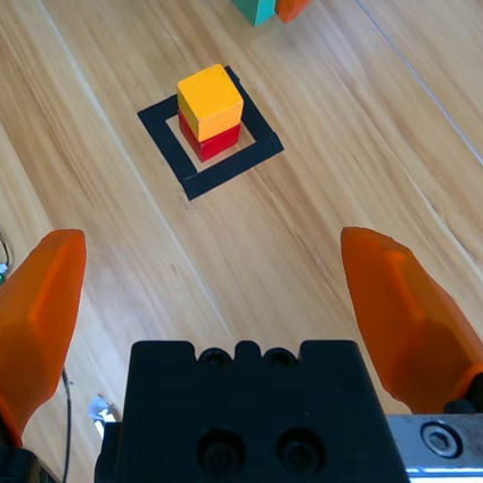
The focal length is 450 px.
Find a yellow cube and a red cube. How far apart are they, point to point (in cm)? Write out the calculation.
Yellow cube: at (209, 96), depth ≈ 35.1 cm
Red cube: at (211, 147), depth ≈ 39.7 cm
Difference across the image ≈ 3.3 cm
Depth difference = 39.7 − 35.1 = 4.6 cm
Total distance = √(difference across the image² + depth difference²) = √(3.3² + 4.6²) = 5.7 cm
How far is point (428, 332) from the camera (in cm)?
10.0
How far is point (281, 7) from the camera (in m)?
0.368
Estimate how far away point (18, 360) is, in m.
0.097
